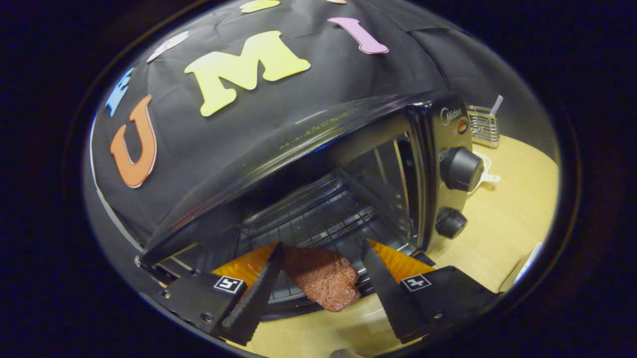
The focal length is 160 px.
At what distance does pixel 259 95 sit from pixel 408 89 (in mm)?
576

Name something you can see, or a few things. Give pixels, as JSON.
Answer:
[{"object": "wooden table", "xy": [502, 219]}, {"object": "open toaster oven", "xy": [348, 163]}, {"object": "wire rack", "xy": [308, 214]}]

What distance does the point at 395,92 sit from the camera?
0.479 metres

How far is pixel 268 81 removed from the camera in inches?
13.85

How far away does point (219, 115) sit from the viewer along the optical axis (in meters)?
0.336

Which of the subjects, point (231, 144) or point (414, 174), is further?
point (231, 144)

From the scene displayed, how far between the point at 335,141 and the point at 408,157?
0.179 ft

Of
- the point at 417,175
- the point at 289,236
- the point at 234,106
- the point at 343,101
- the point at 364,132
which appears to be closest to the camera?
the point at 364,132

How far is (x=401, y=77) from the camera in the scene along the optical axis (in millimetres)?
464

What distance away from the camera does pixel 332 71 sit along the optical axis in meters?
0.389

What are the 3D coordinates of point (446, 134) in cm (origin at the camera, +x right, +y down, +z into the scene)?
(7.6, -3.3, 7.3)

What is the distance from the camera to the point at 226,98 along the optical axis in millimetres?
328

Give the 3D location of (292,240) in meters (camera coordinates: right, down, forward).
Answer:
(-0.043, 0.097, 0.211)

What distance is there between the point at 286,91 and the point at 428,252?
20.20 inches

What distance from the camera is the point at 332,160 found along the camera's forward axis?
0.070 meters

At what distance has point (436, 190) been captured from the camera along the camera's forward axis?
92 mm

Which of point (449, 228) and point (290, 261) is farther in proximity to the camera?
point (290, 261)

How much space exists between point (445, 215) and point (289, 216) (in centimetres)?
22.4
